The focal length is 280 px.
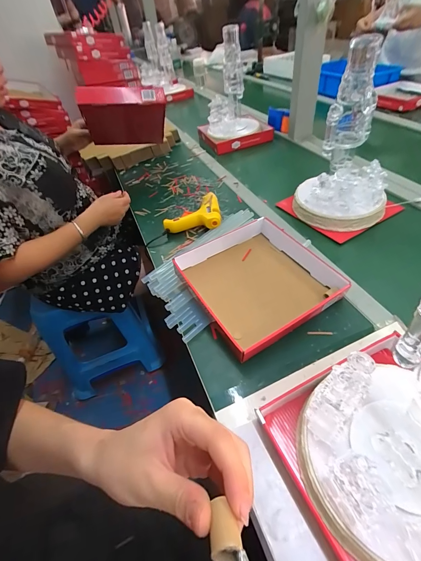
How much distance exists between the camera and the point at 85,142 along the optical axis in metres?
0.96

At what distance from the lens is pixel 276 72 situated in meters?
1.84

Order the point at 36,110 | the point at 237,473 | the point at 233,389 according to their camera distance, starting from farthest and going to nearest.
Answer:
1. the point at 36,110
2. the point at 233,389
3. the point at 237,473

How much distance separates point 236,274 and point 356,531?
0.41 meters

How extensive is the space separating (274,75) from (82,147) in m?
1.55

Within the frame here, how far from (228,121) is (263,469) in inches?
42.14

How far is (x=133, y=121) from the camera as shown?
0.83m

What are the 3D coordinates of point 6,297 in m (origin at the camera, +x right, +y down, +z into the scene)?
(-1.311, 0.106, 1.798)

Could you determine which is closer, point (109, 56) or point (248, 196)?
point (248, 196)

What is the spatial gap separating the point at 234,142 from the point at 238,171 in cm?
14.5

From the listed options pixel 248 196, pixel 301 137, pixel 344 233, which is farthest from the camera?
pixel 301 137

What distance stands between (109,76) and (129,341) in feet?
3.73

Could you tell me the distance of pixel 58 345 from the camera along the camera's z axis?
41.71 inches

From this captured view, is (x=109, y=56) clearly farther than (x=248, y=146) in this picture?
Yes

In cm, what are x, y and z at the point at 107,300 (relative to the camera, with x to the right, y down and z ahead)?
(-32.5, 6.4, 88.5)

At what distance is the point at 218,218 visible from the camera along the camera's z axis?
688 mm

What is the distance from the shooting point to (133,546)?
0.39 m

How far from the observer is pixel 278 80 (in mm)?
1890

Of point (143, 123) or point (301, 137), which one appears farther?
point (301, 137)

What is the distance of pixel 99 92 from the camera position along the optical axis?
0.74 meters

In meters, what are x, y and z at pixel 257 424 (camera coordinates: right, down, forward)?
(0.065, 0.197, 0.385)

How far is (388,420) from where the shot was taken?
32.8 centimetres

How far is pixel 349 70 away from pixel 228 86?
59.5 cm
